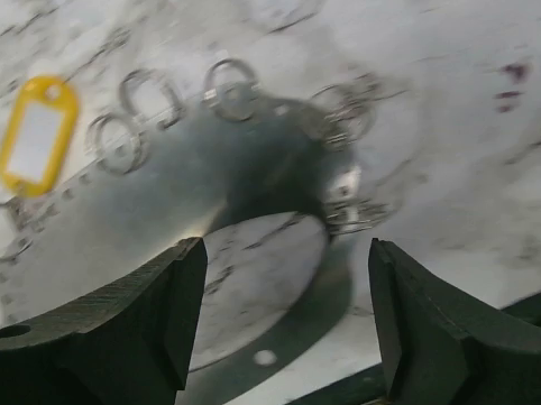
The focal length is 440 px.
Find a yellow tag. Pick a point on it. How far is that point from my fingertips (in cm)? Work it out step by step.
Where the fingertips would meet: pixel (286, 249), depth ≈ 14.9 cm
Yellow tag: pixel (45, 114), depth ≈ 16.9 cm
Ahead = object depth − fingertip depth = 16.9 − 14.9 = 2.0 cm
Right of the fingertips ≈ -9.5 cm
Down from the fingertips ≈ -4.9 cm
Distance = √(ahead² + right² + down²) = √(2.0² + (-9.5)² + (-4.9)²) = 10.9 cm
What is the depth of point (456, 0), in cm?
16.2
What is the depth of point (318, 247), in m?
0.185
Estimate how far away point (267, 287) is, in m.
0.189
